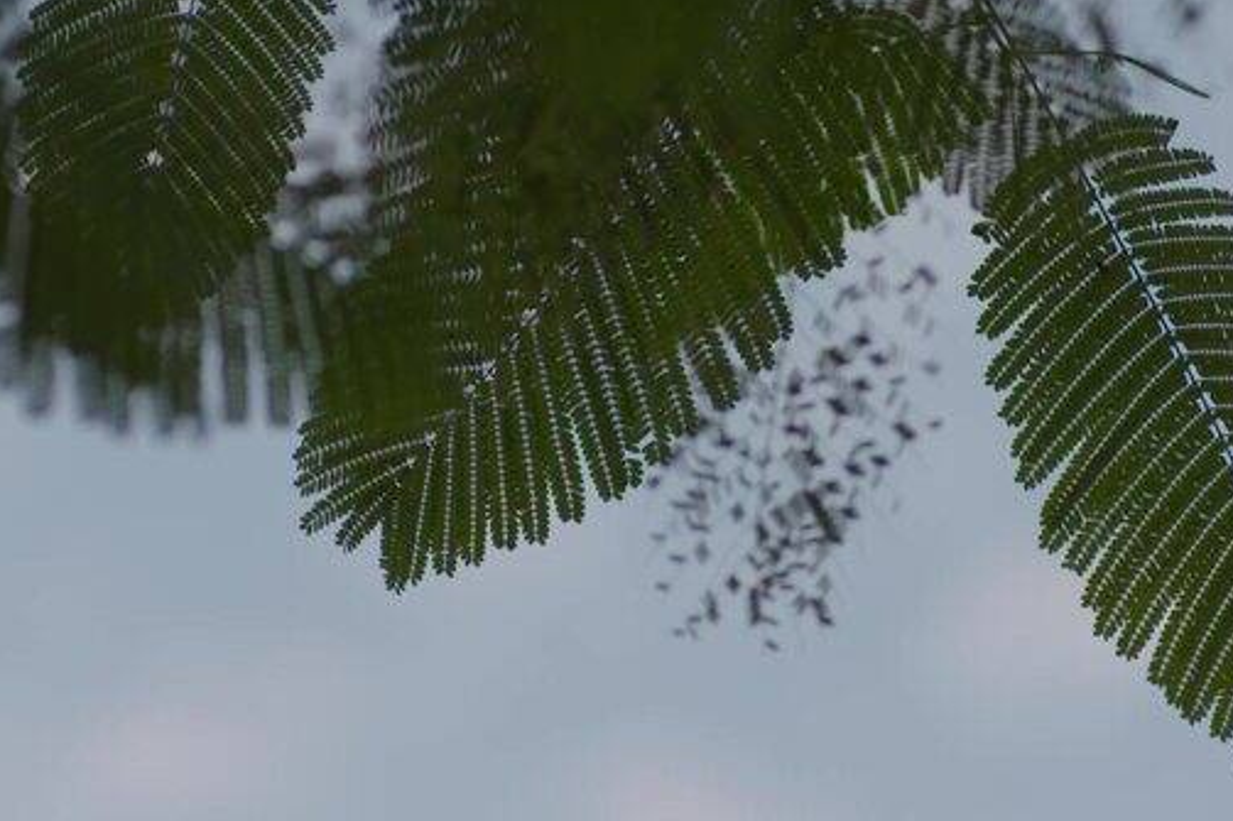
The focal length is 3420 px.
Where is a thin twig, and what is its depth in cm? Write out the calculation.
Location: (1123, 60)
Endpoints: (1023, 50), (1212, 96)
Size in pixels = √((1212 - 1023)² + (96 - 50)²) = 195 px
Actual size ≈ 7.5 cm
Depth = focal length · actual size / size in pixels = 3420 · 7.5 / 195 = 131.5 cm
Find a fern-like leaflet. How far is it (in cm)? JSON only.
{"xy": [1209, 457], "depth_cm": 129.0}
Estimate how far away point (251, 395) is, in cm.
87.9
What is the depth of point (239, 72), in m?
1.136
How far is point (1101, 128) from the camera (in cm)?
130.8
